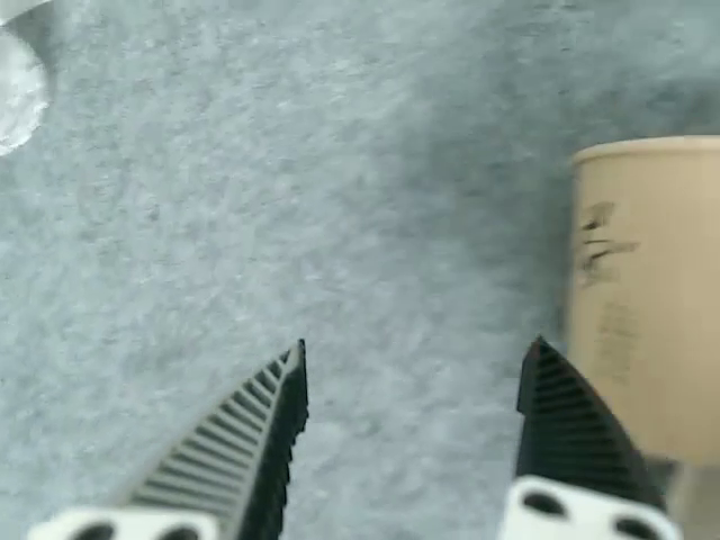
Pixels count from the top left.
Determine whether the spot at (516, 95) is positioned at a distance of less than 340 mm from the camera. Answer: yes
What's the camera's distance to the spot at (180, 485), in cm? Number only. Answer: 8.3
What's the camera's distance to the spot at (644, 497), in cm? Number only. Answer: 7.5
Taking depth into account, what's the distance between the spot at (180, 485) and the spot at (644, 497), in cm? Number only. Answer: 7.1
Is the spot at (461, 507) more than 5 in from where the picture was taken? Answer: yes
